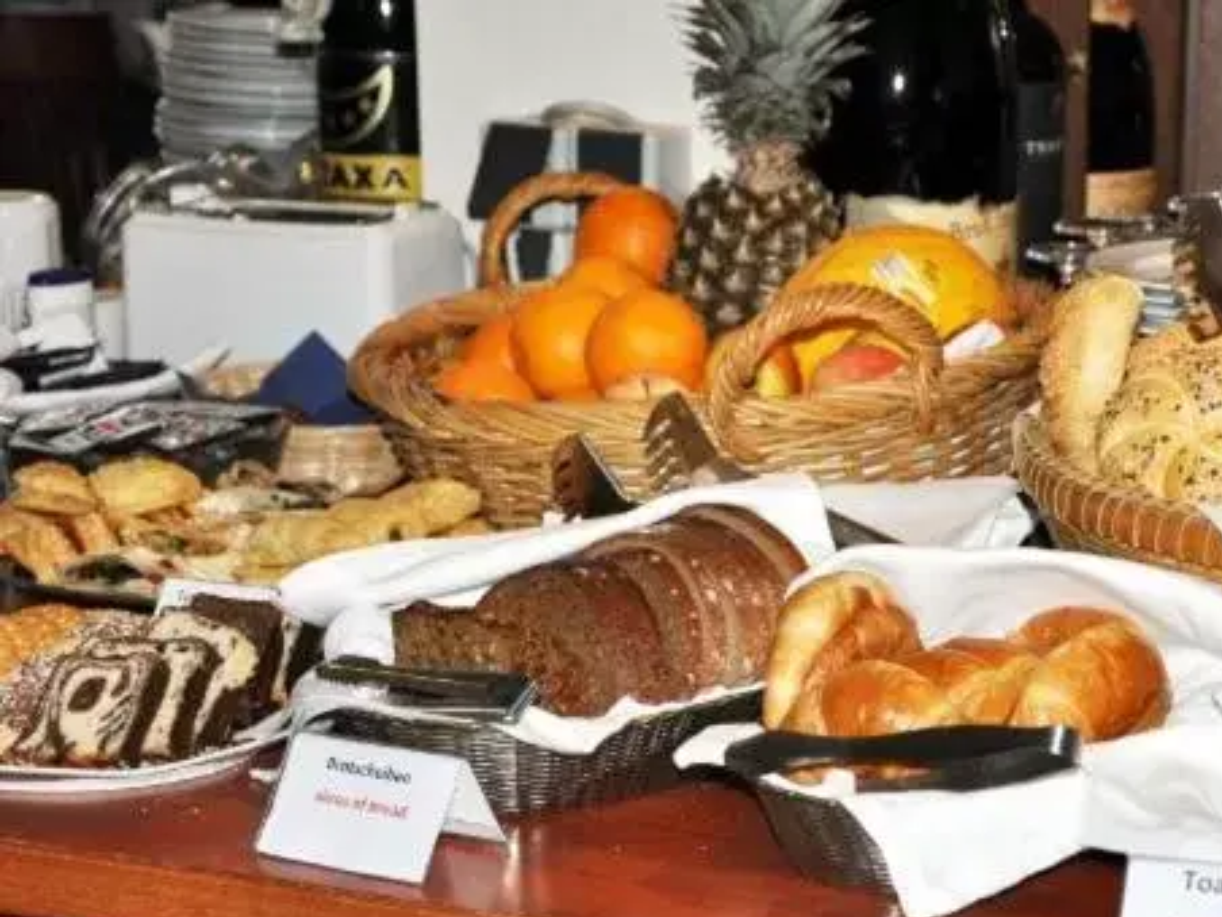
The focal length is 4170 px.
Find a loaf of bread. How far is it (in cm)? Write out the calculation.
Position in the image: (623, 615)
Edges: (396, 658), (801, 566)
Apparent span = √((801 - 396)² + (658 - 566)²) = 415 px
Physical span ≈ 23.9 cm
Distance = focal length × physical span / apparent span = 4170 × 23.9 / 415 = 240.2 cm
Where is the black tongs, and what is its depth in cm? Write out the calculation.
Position in the image: (917, 753)
Edges: (725, 758), (1080, 756)
Apparent span = √((1080 - 725)² + (758 - 756)²) = 355 px
Physical span ≈ 18.5 cm
Distance = focal length × physical span / apparent span = 4170 × 18.5 / 355 = 217.3 cm
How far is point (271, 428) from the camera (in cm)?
309.9
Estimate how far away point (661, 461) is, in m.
2.729
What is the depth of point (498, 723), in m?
2.324
